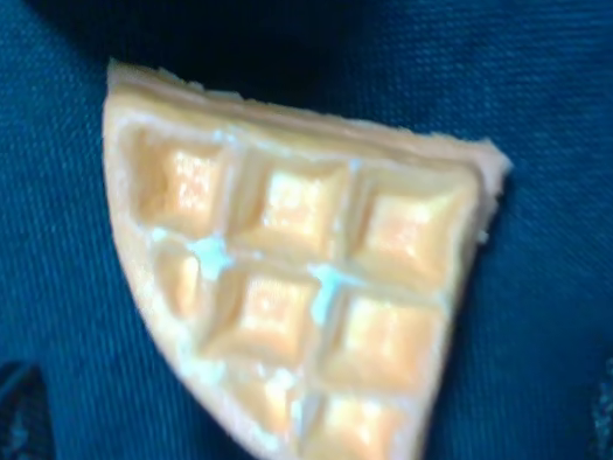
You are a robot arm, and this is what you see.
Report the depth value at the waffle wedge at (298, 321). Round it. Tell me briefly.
Looks like 0.14 m.

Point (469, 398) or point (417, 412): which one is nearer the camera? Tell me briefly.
The nearer one is point (417, 412).

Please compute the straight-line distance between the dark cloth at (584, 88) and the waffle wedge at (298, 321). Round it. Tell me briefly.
My estimate is 0.08 m.

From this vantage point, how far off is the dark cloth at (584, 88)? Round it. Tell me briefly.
Its depth is about 0.16 m.

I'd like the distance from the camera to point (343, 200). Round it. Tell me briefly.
Depth: 0.14 m.

